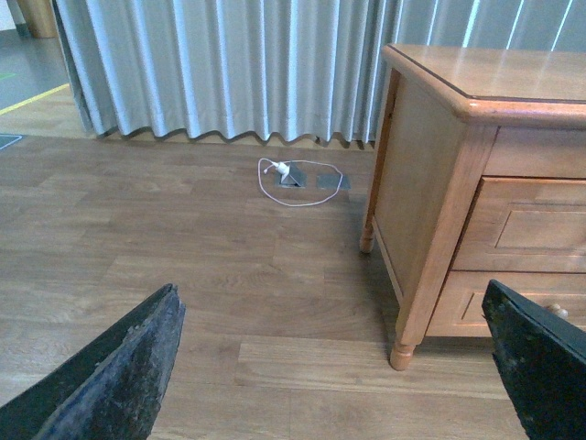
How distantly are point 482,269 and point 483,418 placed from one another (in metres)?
0.287

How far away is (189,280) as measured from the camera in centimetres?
89.5

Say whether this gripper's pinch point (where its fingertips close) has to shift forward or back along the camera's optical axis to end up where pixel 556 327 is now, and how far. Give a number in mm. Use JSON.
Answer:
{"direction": "back", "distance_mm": 25}

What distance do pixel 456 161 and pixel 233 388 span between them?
527 mm

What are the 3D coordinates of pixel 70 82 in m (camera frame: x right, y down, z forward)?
(-0.880, -0.564, 1.435)

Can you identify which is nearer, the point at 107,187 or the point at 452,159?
the point at 452,159

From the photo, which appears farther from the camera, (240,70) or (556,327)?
(240,70)

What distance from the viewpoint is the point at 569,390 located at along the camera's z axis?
0.233ft

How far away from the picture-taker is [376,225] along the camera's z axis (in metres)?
0.877

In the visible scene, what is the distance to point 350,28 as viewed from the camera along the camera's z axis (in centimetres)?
134.7

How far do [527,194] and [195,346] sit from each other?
0.630m

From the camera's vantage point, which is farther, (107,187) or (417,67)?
(107,187)

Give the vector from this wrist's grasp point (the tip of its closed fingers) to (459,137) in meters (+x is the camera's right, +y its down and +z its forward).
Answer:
(0.181, -0.119, 0.316)

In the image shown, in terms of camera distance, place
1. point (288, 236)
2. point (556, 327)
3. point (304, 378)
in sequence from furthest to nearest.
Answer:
point (288, 236), point (304, 378), point (556, 327)

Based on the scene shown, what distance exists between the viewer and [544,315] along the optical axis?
80mm

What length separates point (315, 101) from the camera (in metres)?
1.509

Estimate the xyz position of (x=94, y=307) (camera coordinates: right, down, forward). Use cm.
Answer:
(-44.2, 18.4, 81.0)

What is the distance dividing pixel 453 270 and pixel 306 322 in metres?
0.365

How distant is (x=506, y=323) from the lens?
8.8 centimetres

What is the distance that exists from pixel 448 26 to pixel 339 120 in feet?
1.680

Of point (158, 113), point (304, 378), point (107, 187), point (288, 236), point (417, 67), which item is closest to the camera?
point (417, 67)

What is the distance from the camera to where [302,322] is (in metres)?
0.796

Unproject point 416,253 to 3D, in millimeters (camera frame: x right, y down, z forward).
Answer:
(192, 44, 567)

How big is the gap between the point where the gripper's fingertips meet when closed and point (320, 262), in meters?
0.868

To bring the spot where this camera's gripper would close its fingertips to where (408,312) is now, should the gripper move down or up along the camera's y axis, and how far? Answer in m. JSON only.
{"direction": "down", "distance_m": 0.123}

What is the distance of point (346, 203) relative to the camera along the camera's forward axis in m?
1.220
